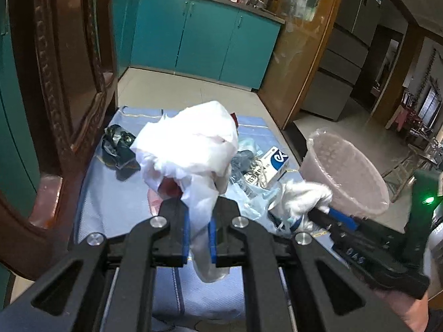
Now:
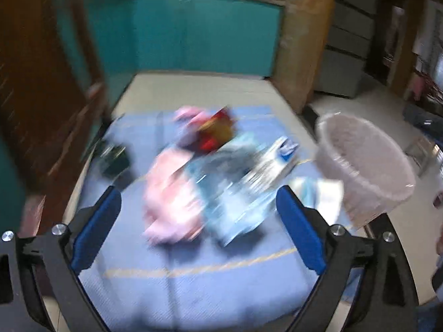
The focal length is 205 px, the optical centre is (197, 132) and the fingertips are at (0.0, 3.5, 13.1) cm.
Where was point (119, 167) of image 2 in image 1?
[126, 156]
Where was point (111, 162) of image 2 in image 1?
[119, 149]
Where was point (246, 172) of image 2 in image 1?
[244, 173]
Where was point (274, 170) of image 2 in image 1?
[267, 174]
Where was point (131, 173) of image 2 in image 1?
[136, 163]
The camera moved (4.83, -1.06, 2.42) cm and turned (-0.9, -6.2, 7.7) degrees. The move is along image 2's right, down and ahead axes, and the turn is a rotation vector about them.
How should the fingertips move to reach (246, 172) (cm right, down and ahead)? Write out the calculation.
Same point in image 1: (244, 173)
Lens distortion: small
With the camera's turn undone = (244, 173) rotated by (0.9, 6.2, -7.7) degrees = (273, 163)
Disparity in x = 273 - 246 = 27 px
Pixels from centre = 273 - 197 = 76 px
Depth = (focal length * move right - pixels from centre * move ahead) / disparity = (205 * 4.83 - 76 * 2.42) / 27 = (990.15 - 183.92) / 27 = 806.23 / 27 = 29.9 cm
Right of the camera ~ 7.3 cm
Down from the camera ~ 6.0 cm
From the fingertips = (right, down, depth) - fingertips = (7.3, 6.0, 29.9) - (0.0, 3.5, 13.1) = (7.3, 2.5, 16.8) cm
If I closed now, would that point be between the fingertips? no
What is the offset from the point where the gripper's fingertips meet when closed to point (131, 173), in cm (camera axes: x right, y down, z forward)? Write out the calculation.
Same point in image 1: (136, 163)
Lens distortion: small
With the camera's turn undone = (136, 163) rotated by (0.9, 6.2, -7.7) degrees = (164, 165)
Disparity in x = 164 - 131 = 33 px
Pixels from centre = 164 - 197 = -33 px
Depth = (focal length * move right - pixels from centre * move ahead) / disparity = (205 * 4.83 - (-33) * 2.42) / 33 = (990.15 - (-79.86)) / 33 = 1070.01 / 33 = 32.4 cm
Right of the camera ~ -11.0 cm
Down from the camera ~ 6.7 cm
From the fingertips = (right, down, depth) - fingertips = (-11.0, 6.7, 32.4) - (0.0, 3.5, 13.1) = (-11.0, 3.2, 19.3) cm
If I closed now, would that point be between the fingertips? no
